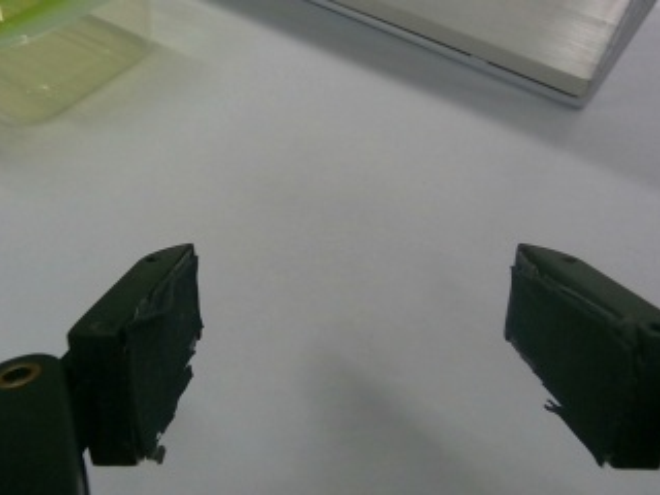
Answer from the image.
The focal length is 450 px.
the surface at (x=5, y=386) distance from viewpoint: 6.0 centimeters
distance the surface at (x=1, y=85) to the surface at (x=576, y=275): 25.6 centimeters
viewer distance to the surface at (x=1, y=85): 21.1 centimeters
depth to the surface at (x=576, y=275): 8.3 centimeters
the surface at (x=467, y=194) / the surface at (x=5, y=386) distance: 17.4 centimeters
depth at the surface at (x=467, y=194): 19.4 centimeters
